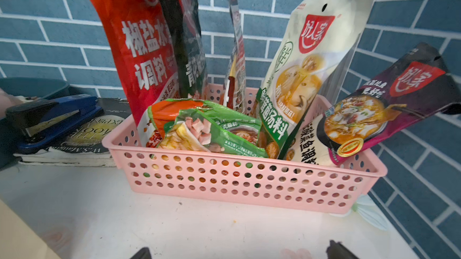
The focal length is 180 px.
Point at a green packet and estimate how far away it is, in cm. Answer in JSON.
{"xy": [195, 133], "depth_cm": 19.3}
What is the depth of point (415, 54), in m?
0.247
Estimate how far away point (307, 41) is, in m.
0.253
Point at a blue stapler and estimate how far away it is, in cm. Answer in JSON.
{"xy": [44, 119], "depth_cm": 29.3}
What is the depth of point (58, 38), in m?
0.379
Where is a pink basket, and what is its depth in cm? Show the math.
Position in the image: (216, 176)
Opposite edges: (109, 150), (371, 187)
Span in the image = √((371 - 109)² + (187 - 150)²) = 265 px
Real span ≈ 31.9 cm
Depth = focal length × real span / span in the image = 180 × 31.9 / 265 = 21.7 cm
